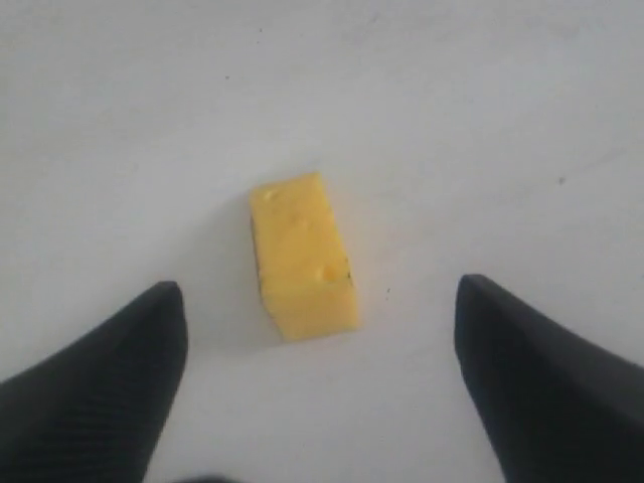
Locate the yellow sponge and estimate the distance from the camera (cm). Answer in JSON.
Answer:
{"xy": [302, 256], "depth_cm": 18.7}

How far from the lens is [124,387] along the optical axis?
8.4 centimetres

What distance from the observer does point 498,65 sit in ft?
0.796

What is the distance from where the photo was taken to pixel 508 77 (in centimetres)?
24.1

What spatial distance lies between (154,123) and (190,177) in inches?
1.38

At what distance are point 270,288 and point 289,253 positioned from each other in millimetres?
15

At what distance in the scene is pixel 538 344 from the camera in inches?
3.62

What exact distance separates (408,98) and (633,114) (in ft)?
0.340

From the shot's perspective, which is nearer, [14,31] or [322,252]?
[322,252]

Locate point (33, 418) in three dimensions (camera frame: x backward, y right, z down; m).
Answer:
(-0.064, -0.036, 0.025)

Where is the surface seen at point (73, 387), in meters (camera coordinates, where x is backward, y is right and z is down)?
(-0.074, -0.036, 0.025)

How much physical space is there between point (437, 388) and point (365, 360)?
1.23 inches

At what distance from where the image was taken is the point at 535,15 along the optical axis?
247mm

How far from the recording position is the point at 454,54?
245 millimetres

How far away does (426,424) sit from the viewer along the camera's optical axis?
206mm

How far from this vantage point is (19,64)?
0.856ft

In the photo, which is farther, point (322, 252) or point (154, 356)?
point (322, 252)

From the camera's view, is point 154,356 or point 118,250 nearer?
point 154,356
